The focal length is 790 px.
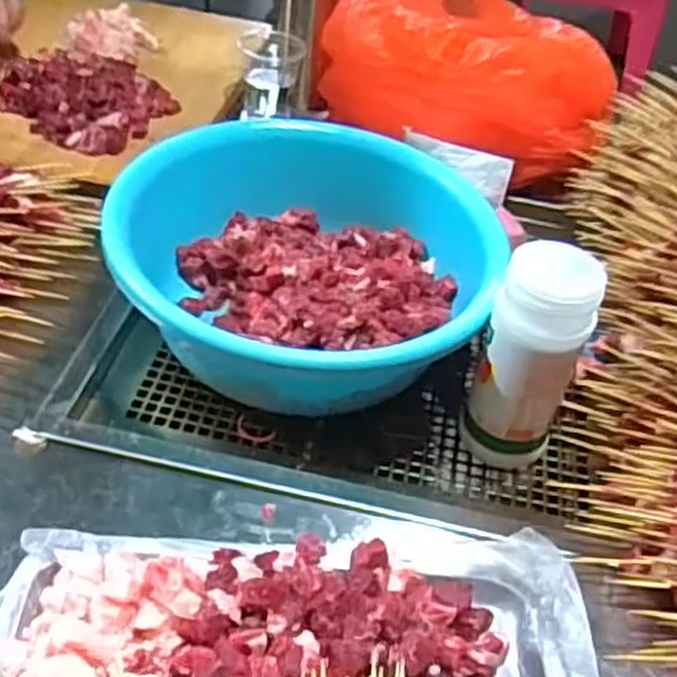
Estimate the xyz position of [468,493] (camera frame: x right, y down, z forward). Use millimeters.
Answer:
(93, 111, 560)

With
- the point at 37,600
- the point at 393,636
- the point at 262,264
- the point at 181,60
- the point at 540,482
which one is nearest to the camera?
the point at 393,636

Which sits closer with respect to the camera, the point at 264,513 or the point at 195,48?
the point at 264,513

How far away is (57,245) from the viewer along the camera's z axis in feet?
2.16

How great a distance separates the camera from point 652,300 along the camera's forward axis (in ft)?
1.92

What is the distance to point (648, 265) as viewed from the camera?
1.947ft

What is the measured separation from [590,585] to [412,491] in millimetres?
131

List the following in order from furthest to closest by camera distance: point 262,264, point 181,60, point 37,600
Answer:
point 181,60, point 262,264, point 37,600

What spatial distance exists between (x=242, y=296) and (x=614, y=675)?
15.36 inches

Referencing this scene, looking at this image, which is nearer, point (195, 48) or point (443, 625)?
point (443, 625)

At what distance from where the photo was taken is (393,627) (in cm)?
37.4

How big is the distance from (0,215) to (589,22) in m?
1.93

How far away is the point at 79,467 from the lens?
51.2cm

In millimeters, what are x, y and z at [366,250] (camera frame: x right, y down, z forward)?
(23, -74, 670)

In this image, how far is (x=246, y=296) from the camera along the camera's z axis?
651 mm

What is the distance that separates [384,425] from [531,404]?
0.21m

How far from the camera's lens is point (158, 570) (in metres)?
0.41

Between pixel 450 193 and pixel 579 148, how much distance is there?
8.64 inches

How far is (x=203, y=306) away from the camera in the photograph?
652 millimetres

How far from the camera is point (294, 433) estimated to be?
71.0 cm

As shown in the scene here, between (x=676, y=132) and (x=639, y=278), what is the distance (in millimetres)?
123

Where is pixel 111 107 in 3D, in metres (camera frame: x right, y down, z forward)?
(-0.215, -0.218, 0.758)

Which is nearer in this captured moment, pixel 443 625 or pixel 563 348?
pixel 443 625
